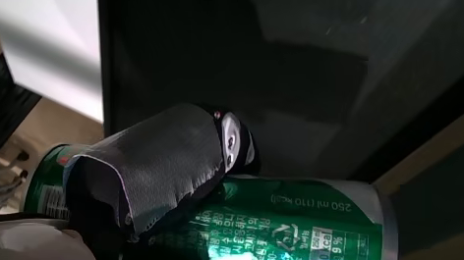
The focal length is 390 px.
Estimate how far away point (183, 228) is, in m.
0.136
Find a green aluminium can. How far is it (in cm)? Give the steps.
Position in the image: (301, 246)
Edge pixels: (184, 223), (396, 259)
Apparent size = √((396 − 184)² + (259 − 223)²) = 215 px
Real size ≈ 6.9 cm
Distance from the camera = focal length × real size / apparent size = 390 × 6.9 / 215 = 12.5 cm
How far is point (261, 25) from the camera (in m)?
0.188
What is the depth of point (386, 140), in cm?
20.9
